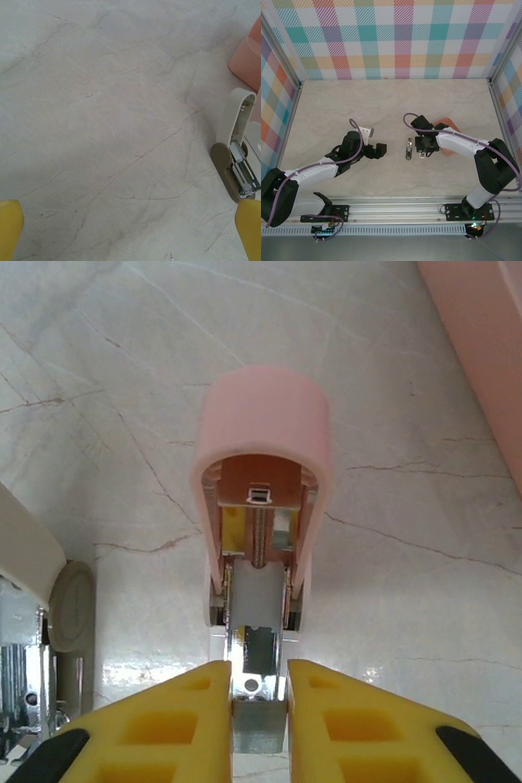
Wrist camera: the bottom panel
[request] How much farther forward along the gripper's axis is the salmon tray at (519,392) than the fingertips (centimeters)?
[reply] 2.7
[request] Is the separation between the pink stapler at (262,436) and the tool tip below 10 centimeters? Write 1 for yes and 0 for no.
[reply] 1
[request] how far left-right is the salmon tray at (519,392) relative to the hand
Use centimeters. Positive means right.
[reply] +5.6
